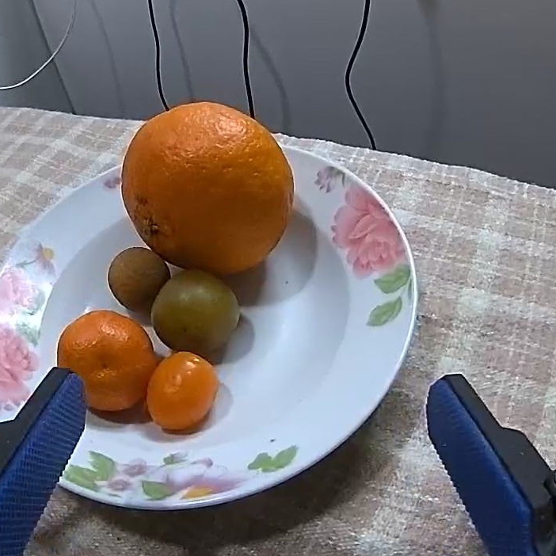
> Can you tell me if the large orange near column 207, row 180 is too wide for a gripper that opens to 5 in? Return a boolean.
false
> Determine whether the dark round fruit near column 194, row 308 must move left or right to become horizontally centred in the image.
right
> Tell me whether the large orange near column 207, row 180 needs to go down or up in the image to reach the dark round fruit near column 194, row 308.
down
